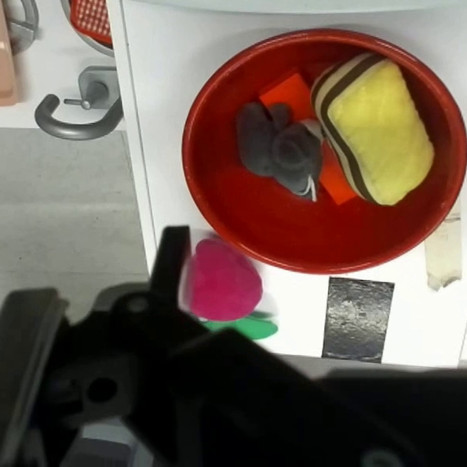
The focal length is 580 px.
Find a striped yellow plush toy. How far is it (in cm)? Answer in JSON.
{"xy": [363, 104], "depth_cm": 29.5}
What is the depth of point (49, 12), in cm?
76.2
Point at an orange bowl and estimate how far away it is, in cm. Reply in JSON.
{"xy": [326, 238], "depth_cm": 38.0}
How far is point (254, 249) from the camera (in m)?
0.367
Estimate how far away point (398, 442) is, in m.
0.073
